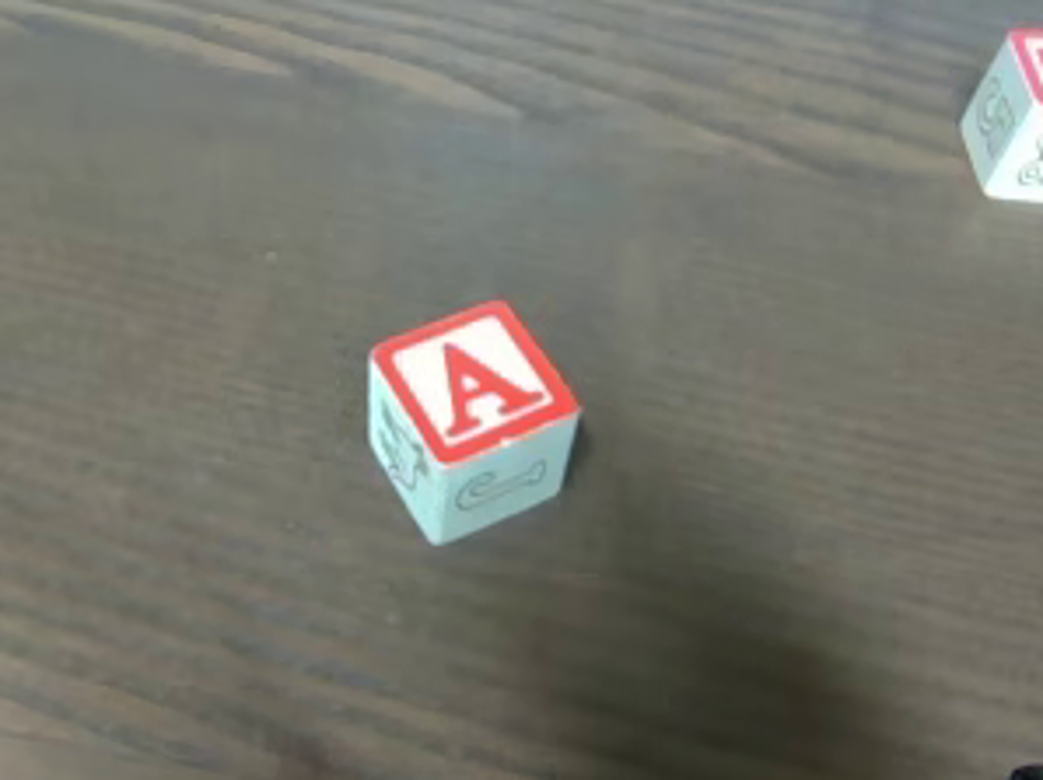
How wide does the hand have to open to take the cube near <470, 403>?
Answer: 0.037 m
